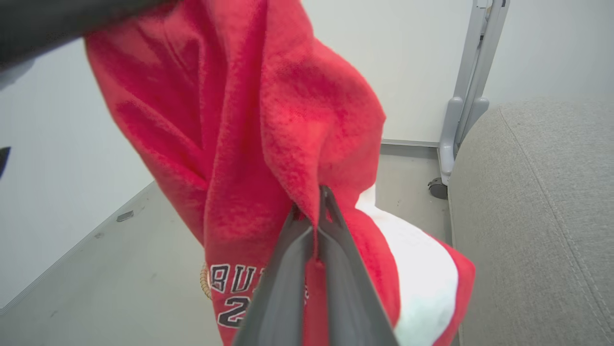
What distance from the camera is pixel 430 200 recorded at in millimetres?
693

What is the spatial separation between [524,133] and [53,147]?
100.6 centimetres

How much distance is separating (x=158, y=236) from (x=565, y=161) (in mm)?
933

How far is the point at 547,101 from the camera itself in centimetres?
38.2

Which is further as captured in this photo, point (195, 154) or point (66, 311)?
point (66, 311)

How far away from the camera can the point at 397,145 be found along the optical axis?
0.937m

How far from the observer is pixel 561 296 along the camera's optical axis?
19.2cm

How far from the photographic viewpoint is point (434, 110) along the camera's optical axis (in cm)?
73.8

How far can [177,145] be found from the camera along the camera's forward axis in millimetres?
103

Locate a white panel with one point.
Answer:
(418, 274)

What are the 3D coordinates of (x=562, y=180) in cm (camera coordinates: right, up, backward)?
(29.4, -0.9, -25.6)

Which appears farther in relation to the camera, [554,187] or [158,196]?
[158,196]

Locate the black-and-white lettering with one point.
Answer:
(234, 283)

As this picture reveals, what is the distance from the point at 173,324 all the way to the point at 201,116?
0.610 metres

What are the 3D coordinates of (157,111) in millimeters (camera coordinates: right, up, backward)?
(-63, 26, -99)

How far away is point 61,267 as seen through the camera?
68.6 centimetres

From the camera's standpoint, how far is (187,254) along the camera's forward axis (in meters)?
0.664

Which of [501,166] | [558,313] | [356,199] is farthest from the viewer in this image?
[501,166]

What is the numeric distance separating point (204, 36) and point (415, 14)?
2.349 ft
